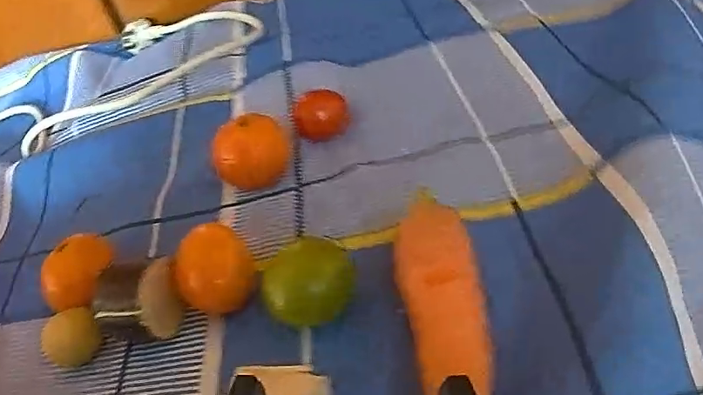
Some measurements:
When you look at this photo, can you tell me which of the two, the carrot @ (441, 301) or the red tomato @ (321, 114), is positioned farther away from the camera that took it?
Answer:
The red tomato.
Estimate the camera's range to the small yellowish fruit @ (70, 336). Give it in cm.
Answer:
20.2 centimetres.
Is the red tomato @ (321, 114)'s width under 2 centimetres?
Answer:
Nope.
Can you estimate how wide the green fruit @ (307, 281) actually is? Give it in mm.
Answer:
35 millimetres.
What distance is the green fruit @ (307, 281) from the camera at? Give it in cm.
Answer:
18.6 centimetres.
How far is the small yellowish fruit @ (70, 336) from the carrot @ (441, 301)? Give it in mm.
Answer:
152 millimetres.
